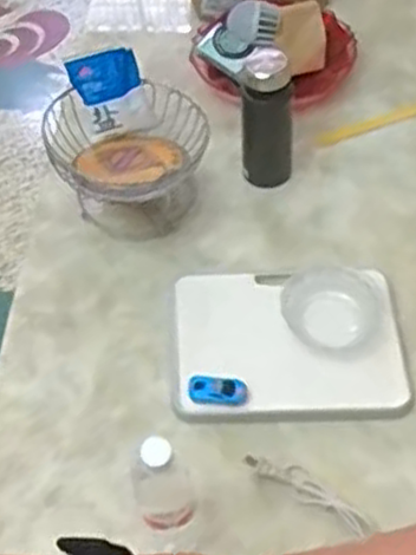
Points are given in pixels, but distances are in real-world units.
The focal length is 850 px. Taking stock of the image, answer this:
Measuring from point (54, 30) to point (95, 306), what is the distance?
1.388m

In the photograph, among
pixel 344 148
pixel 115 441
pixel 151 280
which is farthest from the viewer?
pixel 344 148

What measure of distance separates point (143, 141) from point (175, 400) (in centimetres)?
42.0

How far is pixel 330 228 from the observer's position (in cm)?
131.0

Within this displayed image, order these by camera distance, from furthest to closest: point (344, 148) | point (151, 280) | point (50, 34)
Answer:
point (50, 34) > point (344, 148) > point (151, 280)

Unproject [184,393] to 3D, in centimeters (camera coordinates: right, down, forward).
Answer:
(-3.1, 14.8, 112.0)

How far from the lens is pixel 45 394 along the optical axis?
1.150 meters

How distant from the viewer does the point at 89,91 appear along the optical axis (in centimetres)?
127.9

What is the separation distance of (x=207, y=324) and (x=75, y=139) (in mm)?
438

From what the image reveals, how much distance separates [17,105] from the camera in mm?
2202

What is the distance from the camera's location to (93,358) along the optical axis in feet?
3.884

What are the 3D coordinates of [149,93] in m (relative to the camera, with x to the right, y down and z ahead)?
(-0.093, -0.296, 1.343)

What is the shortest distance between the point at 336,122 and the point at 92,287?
50.3 centimetres

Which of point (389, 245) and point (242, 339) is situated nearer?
point (242, 339)

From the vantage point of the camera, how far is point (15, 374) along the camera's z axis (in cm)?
117.9

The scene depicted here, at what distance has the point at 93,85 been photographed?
1.273 meters

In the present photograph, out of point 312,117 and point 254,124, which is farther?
point 312,117

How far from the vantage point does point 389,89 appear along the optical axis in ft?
4.797

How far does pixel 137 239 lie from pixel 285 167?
0.852 ft

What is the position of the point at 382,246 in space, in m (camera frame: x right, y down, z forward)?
(0.256, -0.048, 1.280)

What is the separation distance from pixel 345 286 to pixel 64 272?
0.416 meters

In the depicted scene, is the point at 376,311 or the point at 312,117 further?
the point at 312,117

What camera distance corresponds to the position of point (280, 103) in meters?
1.261
